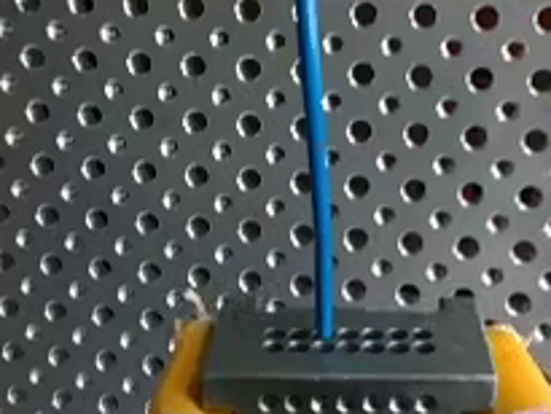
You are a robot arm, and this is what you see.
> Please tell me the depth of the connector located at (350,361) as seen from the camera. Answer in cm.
12.1 centimetres
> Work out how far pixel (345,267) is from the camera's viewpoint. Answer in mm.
299 millimetres
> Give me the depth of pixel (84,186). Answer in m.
0.314 metres
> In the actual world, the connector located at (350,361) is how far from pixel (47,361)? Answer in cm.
24.5 centimetres
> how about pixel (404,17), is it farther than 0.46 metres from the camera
no
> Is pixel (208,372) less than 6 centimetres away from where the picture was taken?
no
